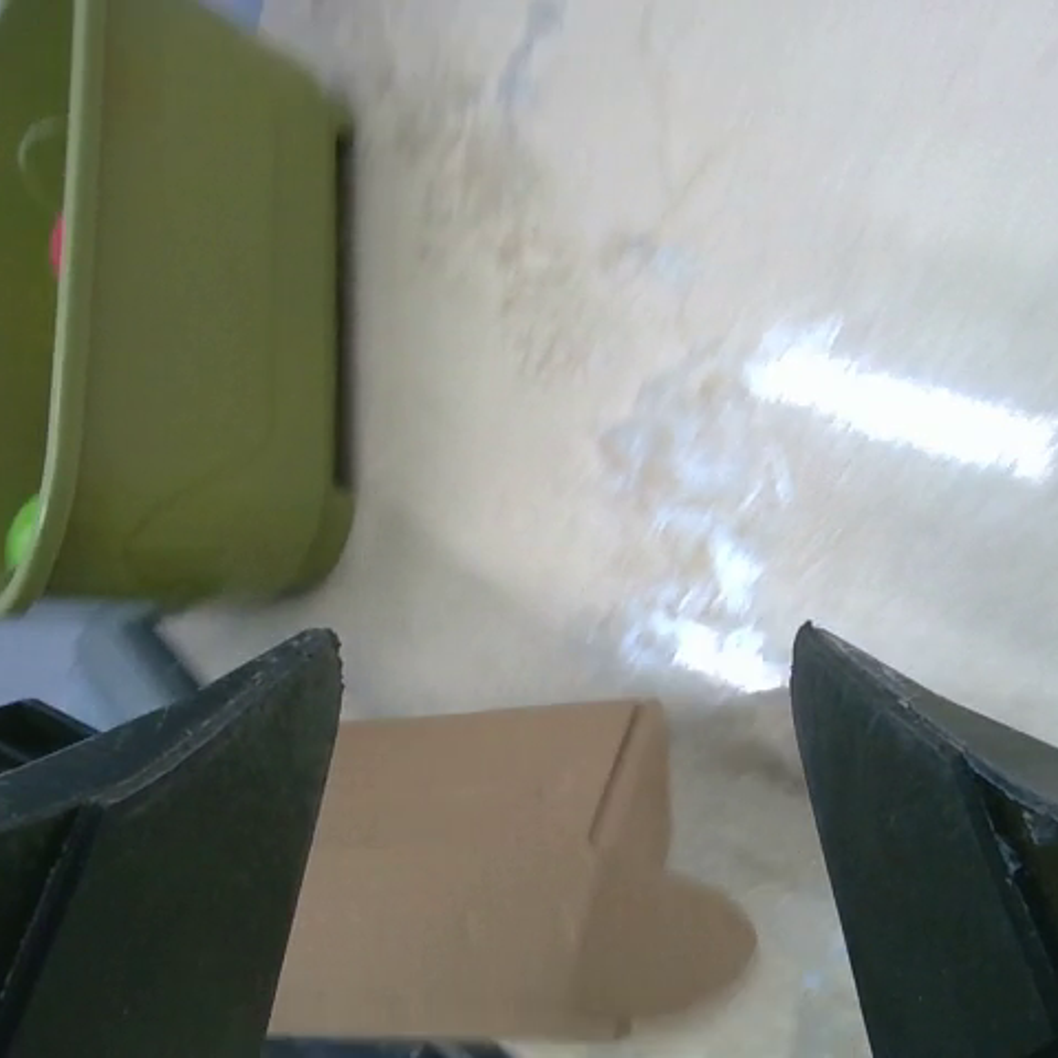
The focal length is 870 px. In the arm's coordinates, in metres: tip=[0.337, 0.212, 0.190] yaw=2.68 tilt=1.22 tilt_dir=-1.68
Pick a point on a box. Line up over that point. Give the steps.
Box: at (490, 893)
Going straight down, the gripper lands at: (937, 680)
Offset right in the picture ≈ -0.065 m
Offset up in the picture ≈ -0.054 m
Picture right, in the arm's axes = (cos(yaw), sin(yaw)) = (cos(2.68), sin(2.68)) = (-0.895, 0.445)
Picture up, in the arm's axes = (-sin(yaw), cos(yaw)) = (-0.445, -0.895)
Move = offset right · picture right + offset up · picture up = -0.065 · (-0.895, 0.445) + (-0.054) · (-0.445, -0.895) = (0.082, 0.019) m
Goal = tip + move = (0.337, 0.212) + (0.082, 0.019) = (0.419, 0.231) m
Distance to move = √(0.082² + 0.019²) = 0.084 m
Lined up before the move (within 0.02 m)? 0.084 ≥ 0.02, so no
